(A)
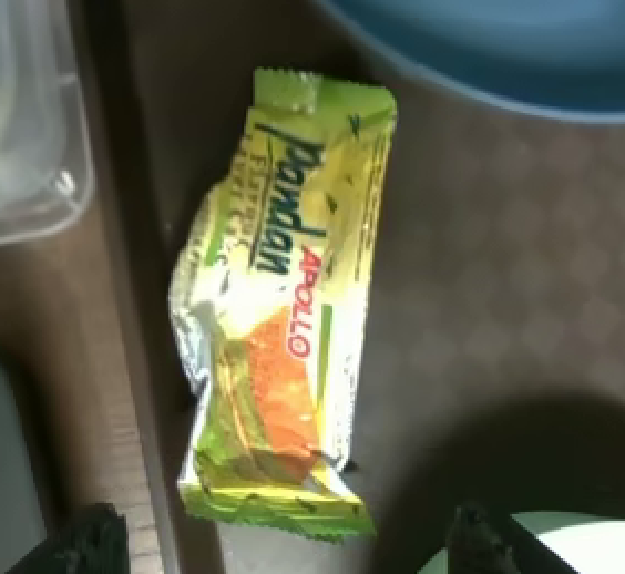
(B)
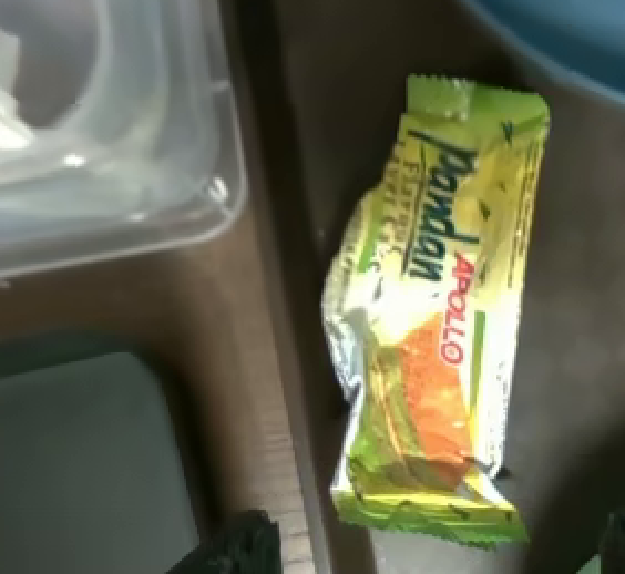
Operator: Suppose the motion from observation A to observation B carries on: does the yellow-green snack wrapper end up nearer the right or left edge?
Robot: right
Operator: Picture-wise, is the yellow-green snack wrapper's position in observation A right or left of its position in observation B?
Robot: left
